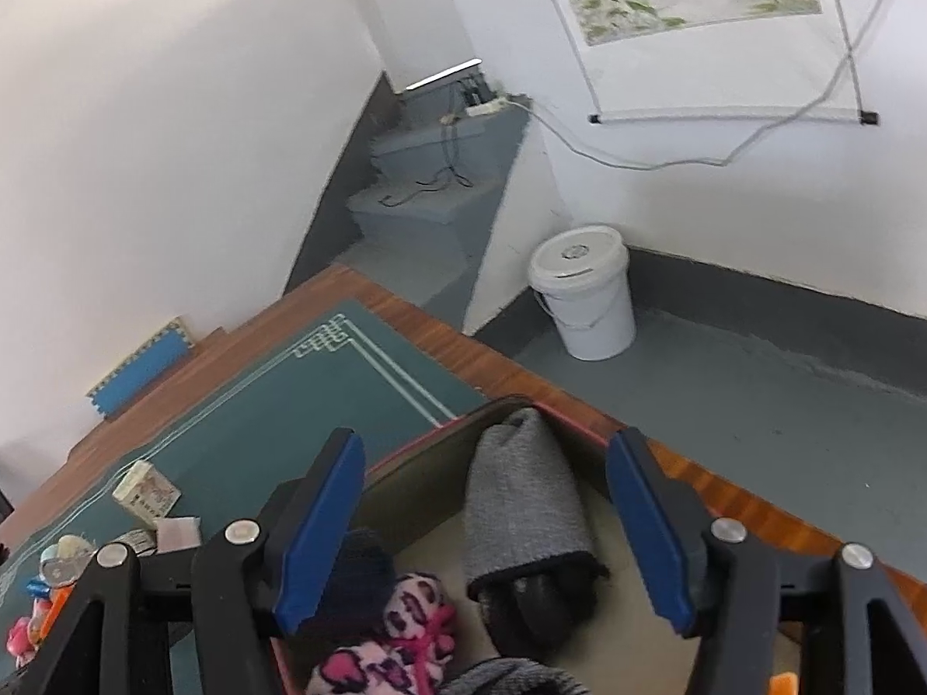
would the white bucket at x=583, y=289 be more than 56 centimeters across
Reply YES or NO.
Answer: NO
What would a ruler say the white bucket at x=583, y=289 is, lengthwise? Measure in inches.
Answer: roughly 16.8 inches
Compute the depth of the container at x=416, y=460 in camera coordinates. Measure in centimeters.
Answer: roughly 24.4 centimeters
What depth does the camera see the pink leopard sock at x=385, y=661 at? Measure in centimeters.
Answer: roughly 15.5 centimeters
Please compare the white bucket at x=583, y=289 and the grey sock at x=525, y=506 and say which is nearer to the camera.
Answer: the grey sock
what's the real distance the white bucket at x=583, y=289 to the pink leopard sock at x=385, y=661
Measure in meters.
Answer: roughly 1.229 meters
